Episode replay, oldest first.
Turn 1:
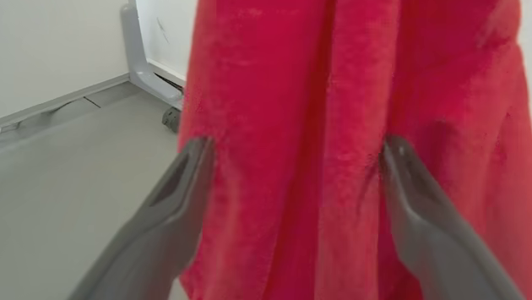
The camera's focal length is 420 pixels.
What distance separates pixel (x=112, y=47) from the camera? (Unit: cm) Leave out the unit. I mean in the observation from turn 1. 95.6
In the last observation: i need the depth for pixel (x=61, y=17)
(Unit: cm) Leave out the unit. 85.4
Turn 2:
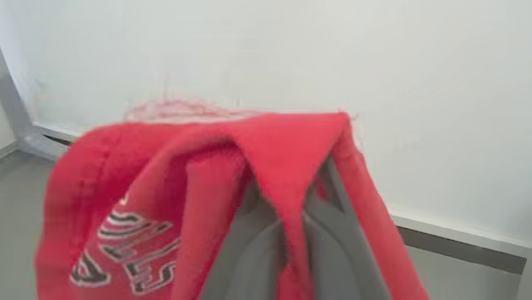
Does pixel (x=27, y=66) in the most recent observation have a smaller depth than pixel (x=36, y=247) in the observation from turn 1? No
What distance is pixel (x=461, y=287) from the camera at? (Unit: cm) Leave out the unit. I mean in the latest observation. 65.4
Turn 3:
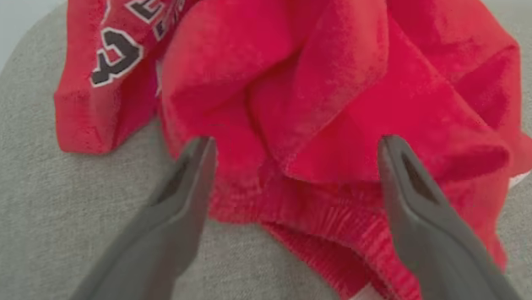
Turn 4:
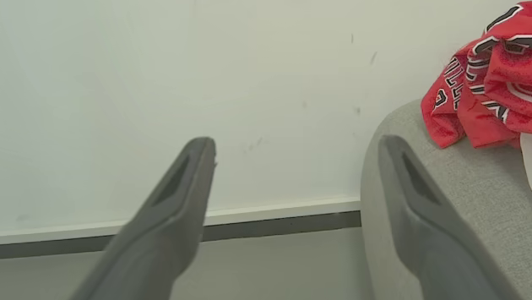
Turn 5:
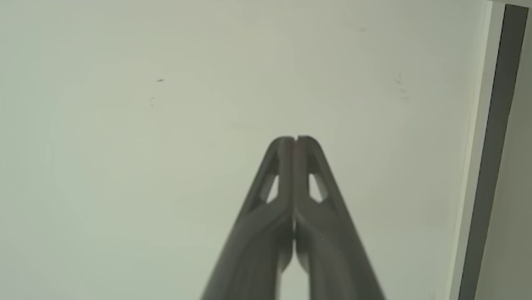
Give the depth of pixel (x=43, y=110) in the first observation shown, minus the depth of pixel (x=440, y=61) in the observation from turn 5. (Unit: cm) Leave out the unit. 27.4
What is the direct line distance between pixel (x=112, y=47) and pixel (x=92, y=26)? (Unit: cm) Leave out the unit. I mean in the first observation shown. 6.6
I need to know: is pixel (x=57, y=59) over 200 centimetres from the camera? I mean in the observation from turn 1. No
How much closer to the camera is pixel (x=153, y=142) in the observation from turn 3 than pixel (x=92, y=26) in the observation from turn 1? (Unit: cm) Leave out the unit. 73.1
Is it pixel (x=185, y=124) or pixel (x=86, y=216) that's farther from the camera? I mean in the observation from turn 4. pixel (x=86, y=216)
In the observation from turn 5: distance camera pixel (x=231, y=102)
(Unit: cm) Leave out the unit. 67.7
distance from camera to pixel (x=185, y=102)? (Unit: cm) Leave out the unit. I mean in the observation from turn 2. 81.5
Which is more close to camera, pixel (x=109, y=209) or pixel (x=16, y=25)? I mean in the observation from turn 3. pixel (x=109, y=209)
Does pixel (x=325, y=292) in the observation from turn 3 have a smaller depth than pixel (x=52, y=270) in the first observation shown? Yes
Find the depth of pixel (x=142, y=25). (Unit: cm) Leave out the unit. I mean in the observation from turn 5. 62.3
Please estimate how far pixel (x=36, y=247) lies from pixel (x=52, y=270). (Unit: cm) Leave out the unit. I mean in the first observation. 6.2
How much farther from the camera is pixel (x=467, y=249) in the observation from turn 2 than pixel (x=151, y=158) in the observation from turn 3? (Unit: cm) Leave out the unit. 50.6
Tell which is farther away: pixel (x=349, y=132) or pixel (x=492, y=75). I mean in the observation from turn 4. pixel (x=349, y=132)
